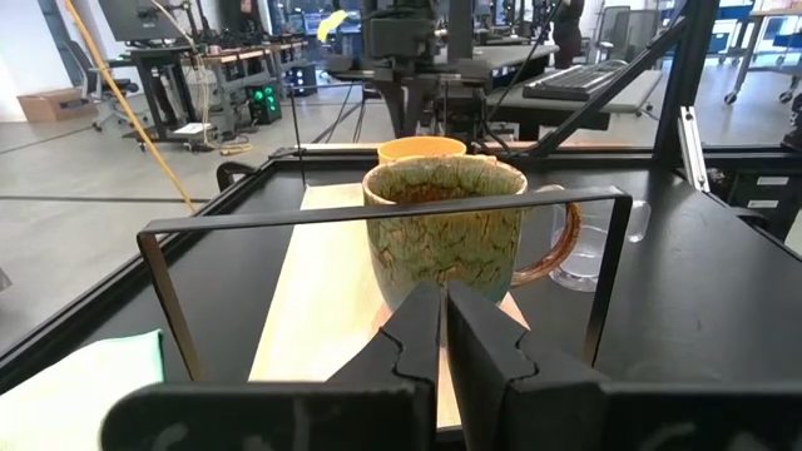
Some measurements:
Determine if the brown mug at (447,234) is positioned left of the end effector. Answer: Nope.
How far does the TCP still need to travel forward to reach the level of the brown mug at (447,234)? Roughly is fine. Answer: 11 cm.
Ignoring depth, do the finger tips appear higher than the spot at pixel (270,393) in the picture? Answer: Yep.
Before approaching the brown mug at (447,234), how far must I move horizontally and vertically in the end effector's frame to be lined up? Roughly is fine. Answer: Right by 1 cm / down by 2 cm.
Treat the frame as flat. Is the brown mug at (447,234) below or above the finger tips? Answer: Above.
